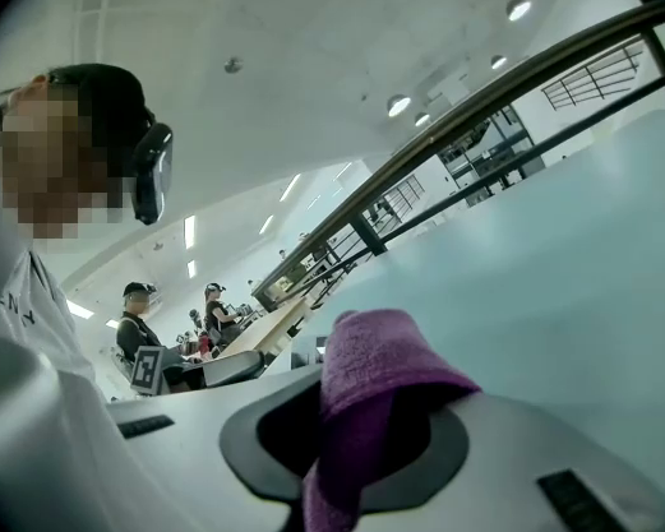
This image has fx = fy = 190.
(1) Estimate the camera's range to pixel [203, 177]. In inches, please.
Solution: 78.2
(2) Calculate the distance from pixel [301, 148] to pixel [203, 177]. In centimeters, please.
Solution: 183.4
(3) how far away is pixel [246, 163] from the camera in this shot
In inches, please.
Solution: 95.1
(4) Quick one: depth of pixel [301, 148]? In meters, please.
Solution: 3.134
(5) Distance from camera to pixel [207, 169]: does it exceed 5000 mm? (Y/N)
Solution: N.
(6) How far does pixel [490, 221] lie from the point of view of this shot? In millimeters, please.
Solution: 338
